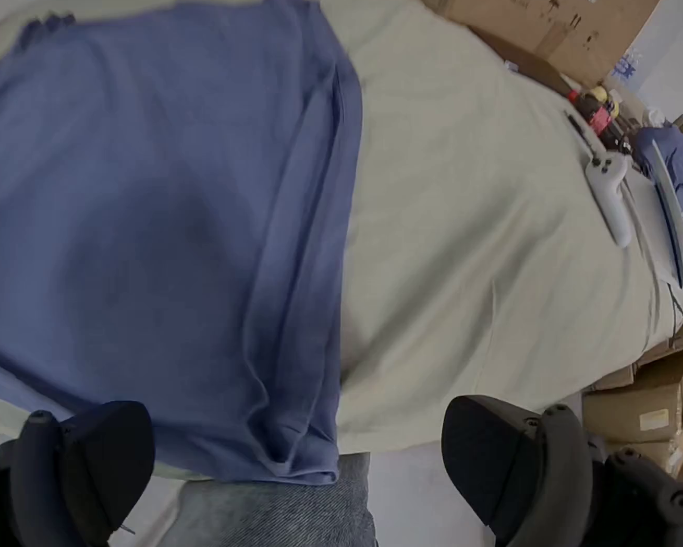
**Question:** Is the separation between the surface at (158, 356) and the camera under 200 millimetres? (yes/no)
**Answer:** Yes

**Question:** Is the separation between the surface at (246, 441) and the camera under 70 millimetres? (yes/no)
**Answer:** No

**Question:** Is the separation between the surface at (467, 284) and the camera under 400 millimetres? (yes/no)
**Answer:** Yes

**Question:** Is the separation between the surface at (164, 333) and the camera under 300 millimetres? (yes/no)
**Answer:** Yes

